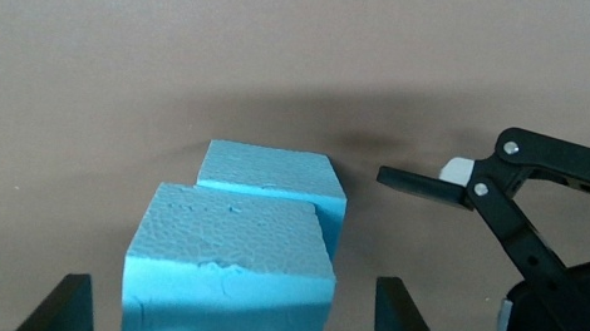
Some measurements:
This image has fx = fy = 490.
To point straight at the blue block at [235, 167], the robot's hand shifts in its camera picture up.
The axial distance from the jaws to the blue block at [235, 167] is 1.5 inches.
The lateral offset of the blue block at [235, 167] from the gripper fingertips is 0.1 inches to the left.
